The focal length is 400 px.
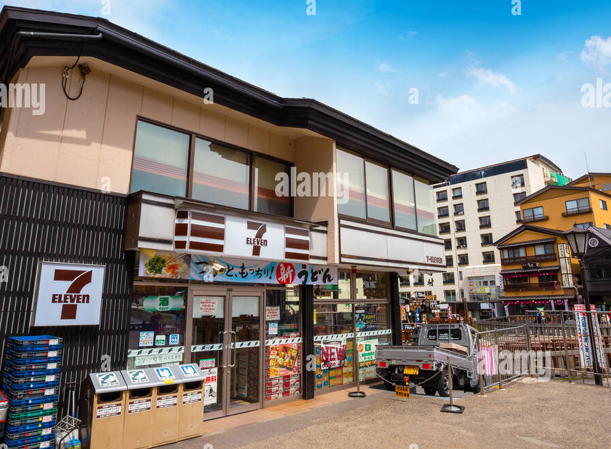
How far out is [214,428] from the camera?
26.3 feet

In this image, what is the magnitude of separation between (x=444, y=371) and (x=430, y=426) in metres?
3.11

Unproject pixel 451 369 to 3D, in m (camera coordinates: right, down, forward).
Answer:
(3.55, 3.50, 9.69)

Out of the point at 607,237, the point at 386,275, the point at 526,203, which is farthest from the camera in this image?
the point at 526,203

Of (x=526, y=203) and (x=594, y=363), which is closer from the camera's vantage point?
(x=594, y=363)

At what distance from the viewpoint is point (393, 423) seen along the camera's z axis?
26.8 feet

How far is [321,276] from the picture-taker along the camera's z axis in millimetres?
10827

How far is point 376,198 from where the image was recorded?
12015 mm

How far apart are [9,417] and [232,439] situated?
3448 millimetres

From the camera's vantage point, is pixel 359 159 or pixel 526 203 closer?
pixel 359 159

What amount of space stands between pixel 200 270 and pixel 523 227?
5109 cm

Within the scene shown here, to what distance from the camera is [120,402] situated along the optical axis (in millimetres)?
6467

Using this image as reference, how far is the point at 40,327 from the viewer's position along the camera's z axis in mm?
6451

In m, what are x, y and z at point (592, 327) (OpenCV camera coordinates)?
(8.69, 3.10, 11.99)

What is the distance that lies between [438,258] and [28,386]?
11.9 m

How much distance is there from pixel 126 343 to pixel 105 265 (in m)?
1.47

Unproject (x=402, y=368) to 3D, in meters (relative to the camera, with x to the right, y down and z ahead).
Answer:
(2.69, 3.96, 11.02)

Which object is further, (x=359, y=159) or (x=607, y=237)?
(x=607, y=237)

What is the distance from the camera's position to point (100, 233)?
731 cm

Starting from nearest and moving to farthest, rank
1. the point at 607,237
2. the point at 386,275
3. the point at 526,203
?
the point at 386,275, the point at 607,237, the point at 526,203

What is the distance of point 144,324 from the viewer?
25.5ft

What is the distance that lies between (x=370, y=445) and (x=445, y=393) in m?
4.84

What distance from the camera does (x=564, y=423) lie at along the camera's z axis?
7.99 m
